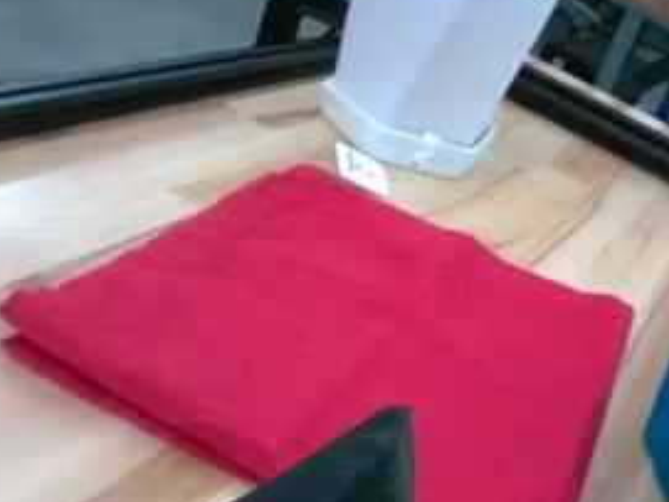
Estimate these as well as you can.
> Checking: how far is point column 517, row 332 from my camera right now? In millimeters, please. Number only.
425
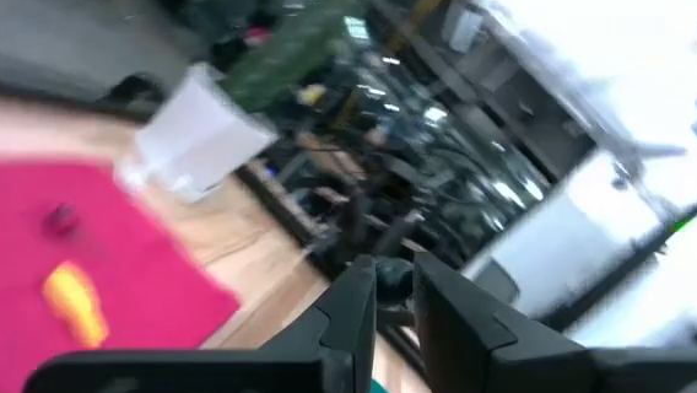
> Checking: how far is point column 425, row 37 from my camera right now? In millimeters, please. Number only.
4171
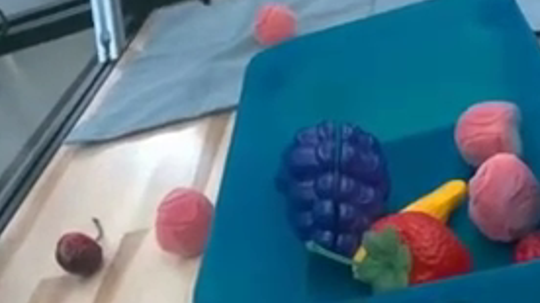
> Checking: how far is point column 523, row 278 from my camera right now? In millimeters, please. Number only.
151
